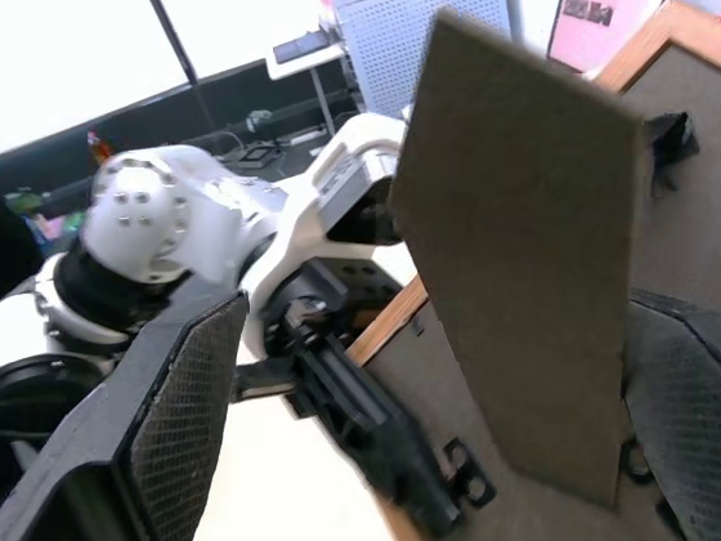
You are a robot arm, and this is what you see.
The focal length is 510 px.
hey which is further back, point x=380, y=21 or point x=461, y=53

point x=380, y=21

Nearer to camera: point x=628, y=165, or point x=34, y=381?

point x=628, y=165

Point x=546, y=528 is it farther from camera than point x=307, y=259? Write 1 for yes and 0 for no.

0

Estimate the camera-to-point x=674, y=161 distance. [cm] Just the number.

13.3

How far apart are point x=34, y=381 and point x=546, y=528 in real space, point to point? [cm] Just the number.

25.2

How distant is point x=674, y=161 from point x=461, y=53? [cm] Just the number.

9.3

